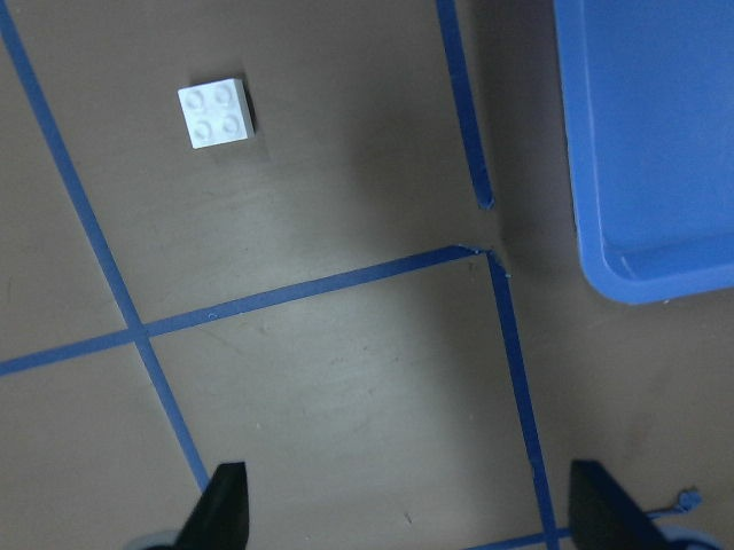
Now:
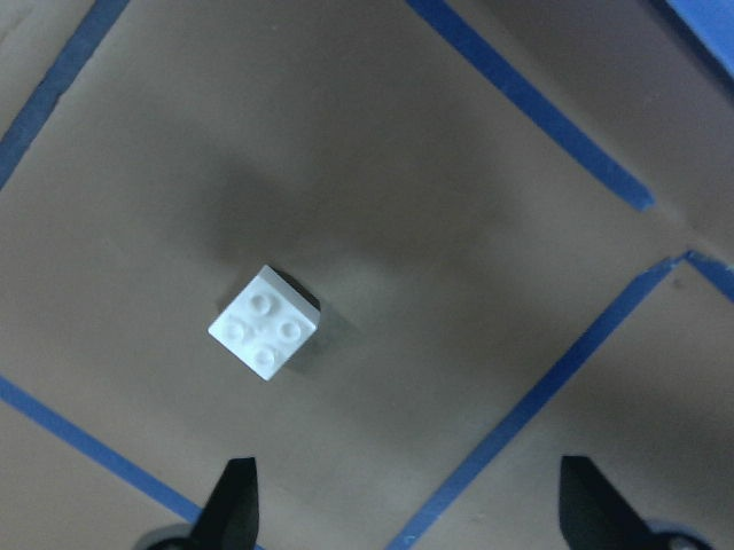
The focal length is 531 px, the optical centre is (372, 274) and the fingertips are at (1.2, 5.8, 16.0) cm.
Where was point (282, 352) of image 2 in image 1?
[215, 137]
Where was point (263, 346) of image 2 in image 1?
[206, 125]
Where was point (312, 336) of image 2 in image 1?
[240, 141]
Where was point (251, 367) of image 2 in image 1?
[190, 133]
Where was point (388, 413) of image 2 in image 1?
[254, 226]
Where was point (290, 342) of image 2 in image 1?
[224, 134]
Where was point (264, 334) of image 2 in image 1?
[211, 117]
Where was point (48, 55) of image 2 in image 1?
out of view
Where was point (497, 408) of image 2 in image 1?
[322, 269]
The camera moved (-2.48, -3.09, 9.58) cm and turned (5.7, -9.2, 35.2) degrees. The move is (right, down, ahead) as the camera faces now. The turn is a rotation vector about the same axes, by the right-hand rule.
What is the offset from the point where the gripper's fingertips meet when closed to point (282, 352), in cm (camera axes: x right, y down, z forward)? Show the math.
Match in image 1: (215, 137)
Lens distortion: small
Without the rotation = (215, 137) rotated by (-5.7, 9.2, -35.2) degrees = (269, 278)
Disparity in y = 278 - 352 = -74 px
Pixels from centre = 278 - 274 = 4 px
Depth = (focal length · move down - pixels from centre · move ahead) / disparity = (531 · (-3.09) - 4 · 9.58) / (-74) = (-1640.79 - 38.32) / (-74) = -1679.11 / (-74) = 22.7 cm
Right of the camera = (x - centre x) · depth / focal length = (282 - 372) · 22.7 / 531 = -3.8 cm
Down from the camera = (y - centre y) · depth / focal length = (352 - 274) · 22.7 / 531 = 3.3 cm
Offset = (right, down, depth) - fingertips = (-3.8, 3.3, 22.7) - (1.2, 5.8, 16.0) = (-5.0, -2.5, 6.7) cm
Between the fingers? no
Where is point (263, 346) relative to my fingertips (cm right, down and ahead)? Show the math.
Match in image 1: (206, 125)
Lens distortion: small
Without the rotation = (206, 125) rotated by (-5.7, 9.2, -35.2) degrees = (256, 273)
Disparity in y = 273 - 346 = -73 px
Pixels from centre = 273 - 274 = -1 px
Depth = (focal length · move down - pixels from centre · move ahead) / disparity = (531 · (-3.09) - (-1) · 9.58) / (-73) = (-1640.79 - (-9.58)) / (-73) = -1631.21 / (-73) = 22.3 cm
Right of the camera = (x - centre x) · depth / focal length = (263 - 372) · 22.3 / 531 = -4.6 cm
Down from the camera = (y - centre y) · depth / focal length = (346 - 274) · 22.3 / 531 = 3.0 cm
Offset = (right, down, depth) - fingertips = (-4.6, 3.0, 22.3) - (1.2, 5.8, 16.0) = (-5.8, -2.8, 6.3) cm
Between the fingers? no
